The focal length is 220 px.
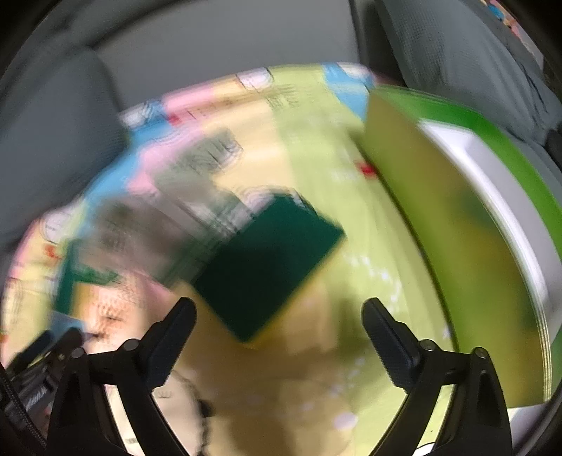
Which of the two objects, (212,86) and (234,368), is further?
(212,86)

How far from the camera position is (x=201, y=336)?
0.150 meters

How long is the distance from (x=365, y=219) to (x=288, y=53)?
0.443 meters

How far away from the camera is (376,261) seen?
163 millimetres

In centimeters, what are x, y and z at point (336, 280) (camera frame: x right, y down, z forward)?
(4.4, 3.1, 16.1)

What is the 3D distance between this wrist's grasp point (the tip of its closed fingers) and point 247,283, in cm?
2.4

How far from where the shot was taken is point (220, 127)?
0.340 metres

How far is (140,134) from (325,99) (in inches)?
16.72

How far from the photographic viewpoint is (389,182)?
18.9cm

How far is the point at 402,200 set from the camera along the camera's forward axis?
0.174 m

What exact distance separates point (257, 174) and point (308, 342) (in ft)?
0.631

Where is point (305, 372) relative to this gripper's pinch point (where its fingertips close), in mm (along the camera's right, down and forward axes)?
(17, 54, -3)

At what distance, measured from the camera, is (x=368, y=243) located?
174 millimetres

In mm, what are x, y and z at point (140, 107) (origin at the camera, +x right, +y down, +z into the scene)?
(-349, -334, 385)

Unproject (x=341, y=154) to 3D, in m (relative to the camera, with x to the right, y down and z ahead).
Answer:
(0.078, -0.106, 0.246)

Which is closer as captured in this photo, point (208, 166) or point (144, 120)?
point (208, 166)

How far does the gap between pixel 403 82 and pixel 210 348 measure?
690 millimetres

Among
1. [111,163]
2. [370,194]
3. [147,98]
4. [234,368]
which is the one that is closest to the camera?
[234,368]

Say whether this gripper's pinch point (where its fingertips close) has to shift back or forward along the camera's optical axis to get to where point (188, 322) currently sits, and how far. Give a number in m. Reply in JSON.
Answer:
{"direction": "back", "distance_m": 0.032}

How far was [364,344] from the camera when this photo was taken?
0.129 m

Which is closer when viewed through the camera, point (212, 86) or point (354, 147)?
point (354, 147)

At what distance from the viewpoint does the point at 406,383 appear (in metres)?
0.058

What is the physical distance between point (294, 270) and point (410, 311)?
96 millimetres

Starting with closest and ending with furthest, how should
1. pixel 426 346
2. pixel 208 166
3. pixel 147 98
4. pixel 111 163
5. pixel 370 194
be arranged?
pixel 426 346 → pixel 370 194 → pixel 208 166 → pixel 111 163 → pixel 147 98

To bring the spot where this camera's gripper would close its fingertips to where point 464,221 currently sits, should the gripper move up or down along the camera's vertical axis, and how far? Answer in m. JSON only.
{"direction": "up", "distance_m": 0.048}

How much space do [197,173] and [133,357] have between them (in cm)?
22.6

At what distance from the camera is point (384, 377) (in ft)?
0.372
